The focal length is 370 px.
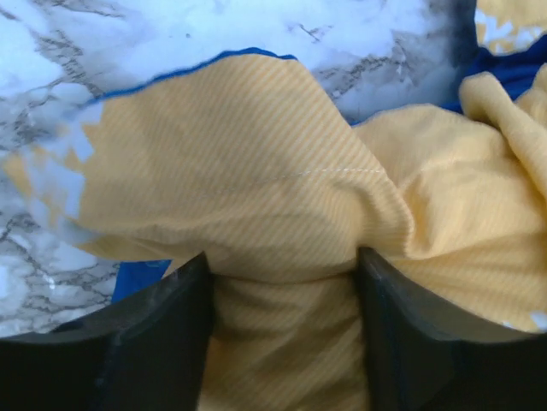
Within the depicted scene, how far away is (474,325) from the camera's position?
0.07 meters

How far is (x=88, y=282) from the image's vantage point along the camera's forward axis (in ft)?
0.69

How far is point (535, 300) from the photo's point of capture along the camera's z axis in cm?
14.3

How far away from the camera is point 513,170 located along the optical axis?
163 mm

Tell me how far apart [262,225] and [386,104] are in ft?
0.66

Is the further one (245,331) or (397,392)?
(245,331)

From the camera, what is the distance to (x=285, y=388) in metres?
0.12

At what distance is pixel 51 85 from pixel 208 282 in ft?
0.43

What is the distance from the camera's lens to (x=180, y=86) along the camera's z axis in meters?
0.14

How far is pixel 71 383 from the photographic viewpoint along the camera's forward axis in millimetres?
55

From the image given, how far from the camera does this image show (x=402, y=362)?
0.08 metres

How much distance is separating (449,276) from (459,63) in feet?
0.77

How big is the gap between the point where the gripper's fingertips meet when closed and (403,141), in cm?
7.3

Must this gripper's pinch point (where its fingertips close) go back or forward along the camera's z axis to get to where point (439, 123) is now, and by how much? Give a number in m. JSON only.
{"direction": "forward", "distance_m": 0.023}

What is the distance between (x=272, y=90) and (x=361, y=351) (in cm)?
9.4

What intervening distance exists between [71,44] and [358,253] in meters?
0.17

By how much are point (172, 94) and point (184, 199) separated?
0.04m

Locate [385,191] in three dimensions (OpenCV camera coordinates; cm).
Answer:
(3.8, -0.5, 12.3)

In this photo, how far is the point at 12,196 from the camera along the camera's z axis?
18.9cm

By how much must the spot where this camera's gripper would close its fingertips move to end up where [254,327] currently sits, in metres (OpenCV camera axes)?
(-0.013, 0.021, -0.024)

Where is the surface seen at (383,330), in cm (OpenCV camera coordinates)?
(2.9, 3.3, 9.5)

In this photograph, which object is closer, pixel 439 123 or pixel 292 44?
pixel 439 123

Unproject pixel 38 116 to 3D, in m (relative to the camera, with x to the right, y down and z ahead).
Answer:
(-0.112, -0.043, 0.187)

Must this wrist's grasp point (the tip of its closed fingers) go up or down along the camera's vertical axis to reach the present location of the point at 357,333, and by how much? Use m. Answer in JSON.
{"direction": "down", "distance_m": 0.023}

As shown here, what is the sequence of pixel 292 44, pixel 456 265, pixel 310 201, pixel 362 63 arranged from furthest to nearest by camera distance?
1. pixel 362 63
2. pixel 292 44
3. pixel 456 265
4. pixel 310 201

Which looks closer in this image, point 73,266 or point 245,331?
point 245,331

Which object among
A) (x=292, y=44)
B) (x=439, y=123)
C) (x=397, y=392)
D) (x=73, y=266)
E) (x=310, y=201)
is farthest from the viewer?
(x=292, y=44)
